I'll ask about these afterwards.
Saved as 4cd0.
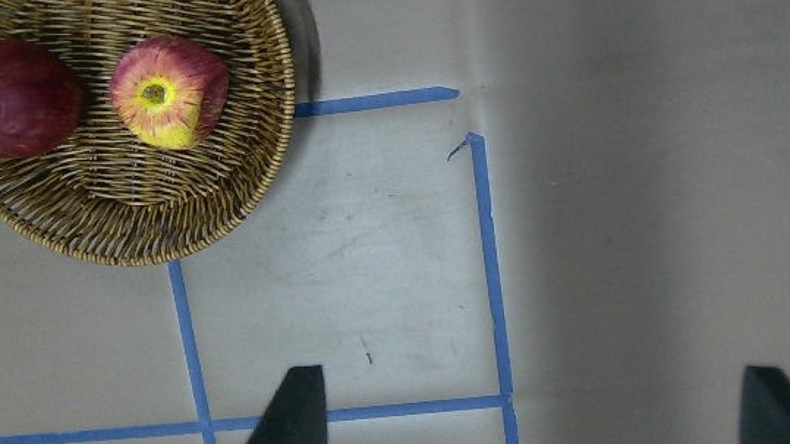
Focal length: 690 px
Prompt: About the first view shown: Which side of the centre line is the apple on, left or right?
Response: Left.

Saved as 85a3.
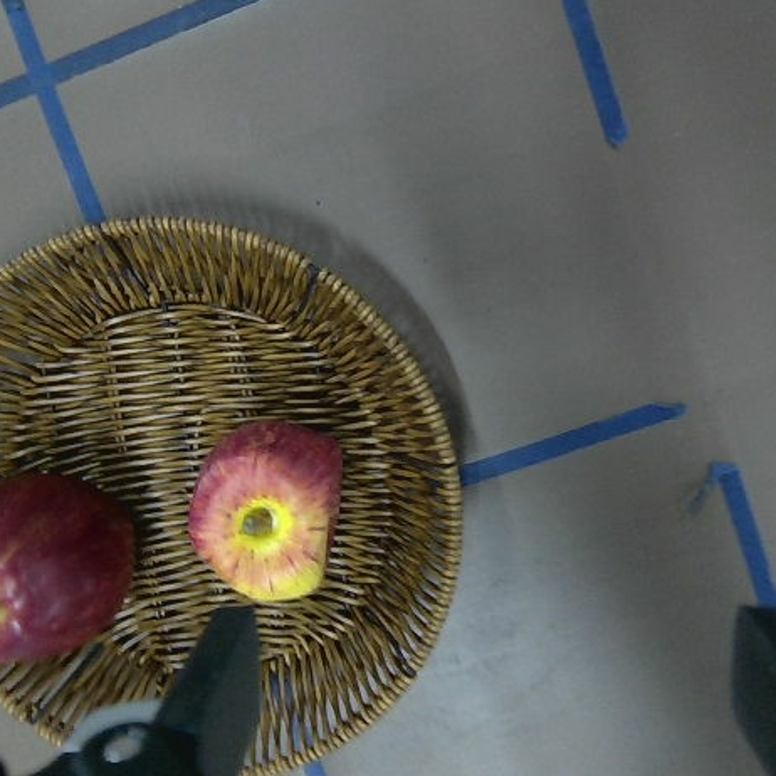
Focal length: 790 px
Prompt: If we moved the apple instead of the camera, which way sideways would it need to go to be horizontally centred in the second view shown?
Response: Right.

